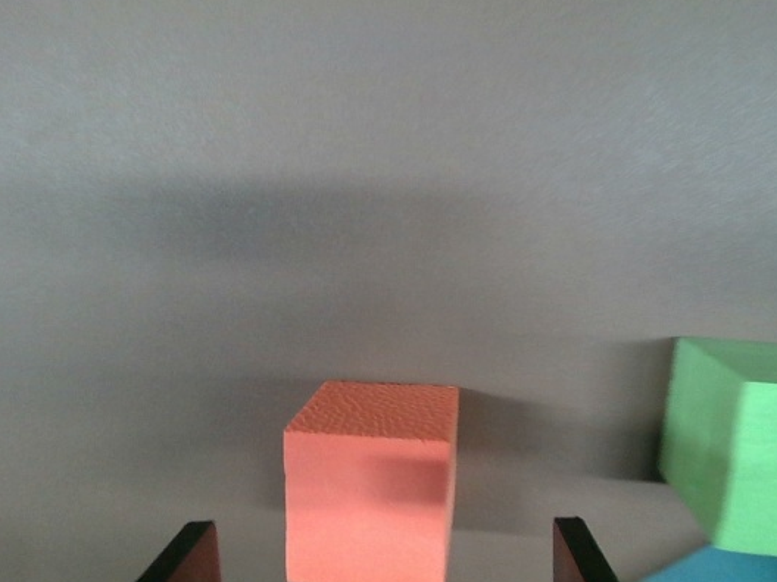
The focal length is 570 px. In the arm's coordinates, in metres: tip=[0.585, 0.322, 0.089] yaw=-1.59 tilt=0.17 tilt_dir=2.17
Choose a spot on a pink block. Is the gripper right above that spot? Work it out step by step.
Pink block: pixel (370, 447)
Spot straight below the gripper: (400, 489)
Error right in the picture ≈ -0.009 m
Error up in the picture ≈ 0.014 m
Picture right, in the arm's axes = (cos(yaw), sin(yaw)) = (cos(-1.59), sin(-1.59)) = (-0.019, -1.000)
Picture up, in the arm's axes = (-sin(yaw), cos(yaw)) = (1.000, -0.019)
Move = error right · picture right + error up · picture up = -0.009 · (-0.019, -1.000) + 0.014 · (1.000, -0.019) = (0.014, 0.009) m
Goal = tip + move = (0.585, 0.322) + (0.014, 0.009) = (0.599, 0.331) m
Length of the move = √(0.014² + 0.009²) = 0.017 m
Lined up (within 0.02 m)? 0.017 < 0.02, so yes
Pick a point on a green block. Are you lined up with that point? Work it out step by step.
Green block: pixel (776, 454)
Spot straight below the gripper: (400, 489)
Error right in the picture ≈ 0.119 m
Error up in the picture ≈ 0.012 m
Picture right, in the arm's axes = (cos(yaw), sin(yaw)) = (cos(-1.59), sin(-1.59)) = (-0.019, -1.000)
Picture up, in the arm's axes = (-sin(yaw), cos(yaw)) = (1.000, -0.019)
Move = error right · picture right + error up · picture up = 0.119 · (-0.019, -1.000) + 0.012 · (1.000, -0.019) = (0.010, -0.119) m
Goal = tip + move = (0.585, 0.322) + (0.010, -0.119) = (0.595, 0.203) m
Length of the move = √(0.010² + (-0.119)²) = 0.119 m
Lined up (within 0.02 m)? 0.119 ≥ 0.02, so no
